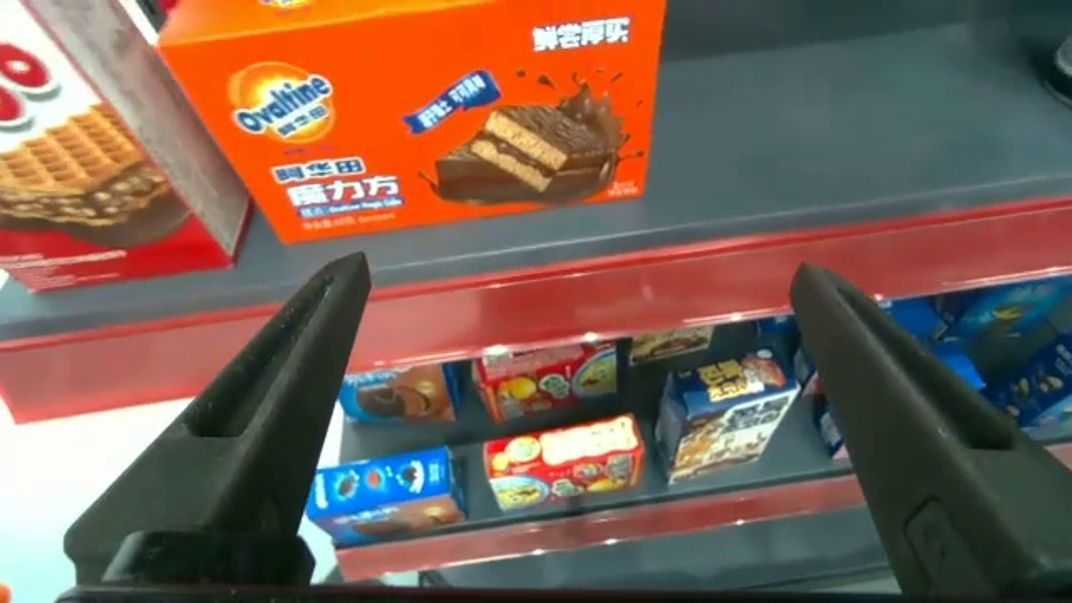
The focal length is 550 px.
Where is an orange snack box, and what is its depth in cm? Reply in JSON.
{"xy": [548, 466], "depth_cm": 50.8}
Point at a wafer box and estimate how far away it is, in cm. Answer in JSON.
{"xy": [124, 198], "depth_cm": 20.3}
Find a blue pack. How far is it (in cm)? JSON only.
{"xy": [386, 496], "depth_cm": 49.6}
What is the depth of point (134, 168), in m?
0.195
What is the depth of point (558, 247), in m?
0.233
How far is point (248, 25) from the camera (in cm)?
17.3
